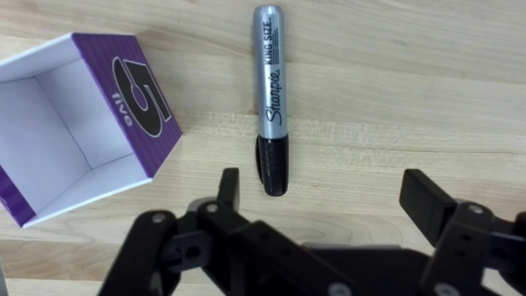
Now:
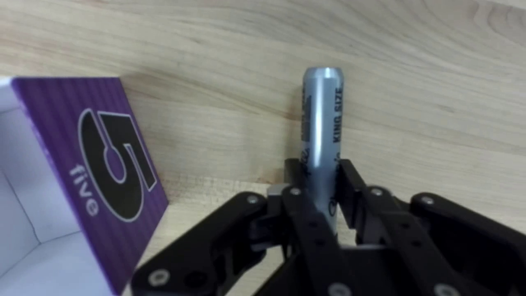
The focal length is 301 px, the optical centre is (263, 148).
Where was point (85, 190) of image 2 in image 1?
[123, 109]
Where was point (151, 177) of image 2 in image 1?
[166, 112]
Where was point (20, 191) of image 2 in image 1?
[73, 129]
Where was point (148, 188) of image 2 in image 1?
[164, 119]
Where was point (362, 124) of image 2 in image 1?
[330, 61]
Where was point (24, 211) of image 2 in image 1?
[77, 144]
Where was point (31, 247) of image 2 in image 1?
[85, 169]
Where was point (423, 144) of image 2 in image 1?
[382, 75]
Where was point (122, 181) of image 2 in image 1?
[145, 109]
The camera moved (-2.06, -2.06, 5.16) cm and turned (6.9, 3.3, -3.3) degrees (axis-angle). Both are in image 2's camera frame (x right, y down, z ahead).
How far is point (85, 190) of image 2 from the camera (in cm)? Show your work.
Same point in image 1: (123, 109)
Lens distortion: small
With the camera's turn undone = (123, 109) rotated by (-6.9, -3.3, 3.3) degrees = (104, 136)
Disparity in y = 136 - 190 = -54 px
Pixels from centre = 136 - 148 = -12 px
Depth = (focal length * move down - pixels from centre * move ahead) / disparity = (301 * (-2.06) - (-12) * 5.16) / (-54) = (-620.06 - (-61.92)) / (-54) = -558.14 / (-54) = 10.3 cm
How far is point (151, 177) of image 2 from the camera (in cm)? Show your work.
Same point in image 1: (166, 112)
Lens distortion: small
With the camera's turn undone = (166, 112) rotated by (-6.9, -3.3, 3.3) degrees = (149, 142)
Disparity in y = 142 - 177 = -35 px
Pixels from centre = 142 - 148 = -6 px
Depth = (focal length * move down - pixels from centre * move ahead) / disparity = (301 * (-2.06) - (-6) * 5.16) / (-35) = (-620.06 - (-30.96)) / (-35) = -589.1 / (-35) = 16.8 cm
